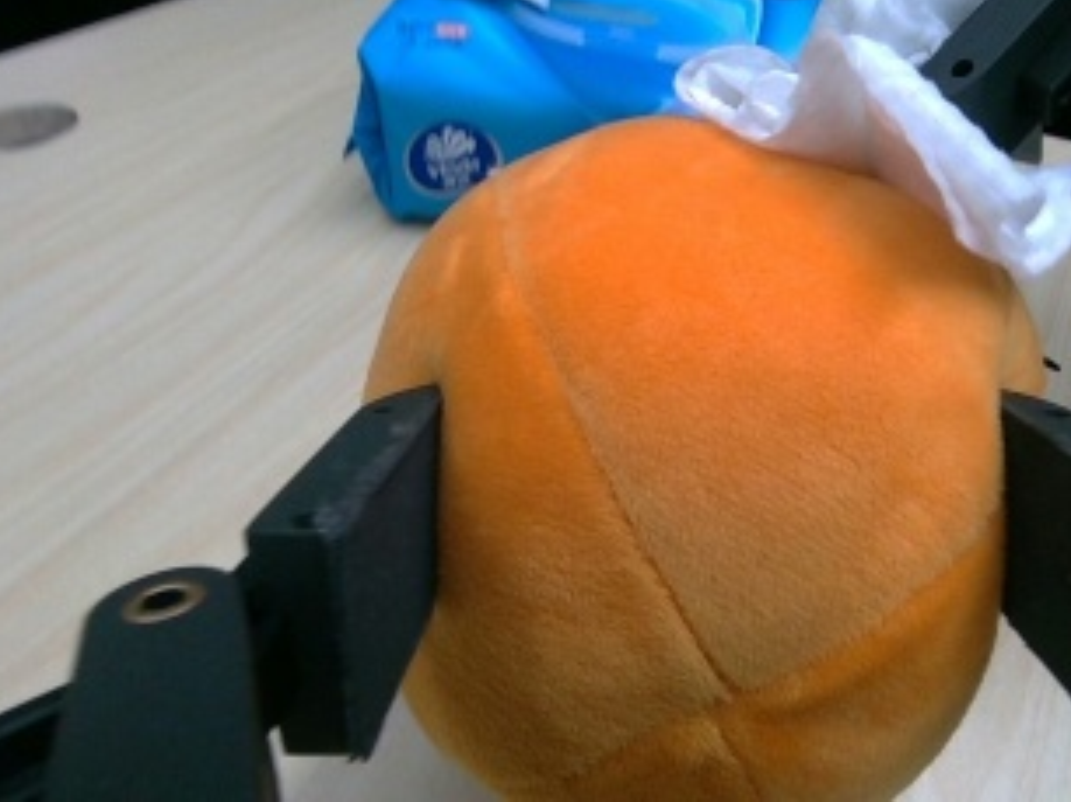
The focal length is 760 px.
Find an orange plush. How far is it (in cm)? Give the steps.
Position in the image: (715, 337)
Edges: (442, 458), (999, 458)
Span in pixels = 999 - 442 = 557 px
Actual span ~ 6.1 cm
Depth = focal length * actual span / span in pixels = 760 * 6.1 / 557 = 8.3 cm
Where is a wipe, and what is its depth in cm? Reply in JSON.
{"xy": [845, 110], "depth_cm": 10.1}
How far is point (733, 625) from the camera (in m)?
0.072
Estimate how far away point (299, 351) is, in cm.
25.2
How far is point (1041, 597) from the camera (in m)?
0.082
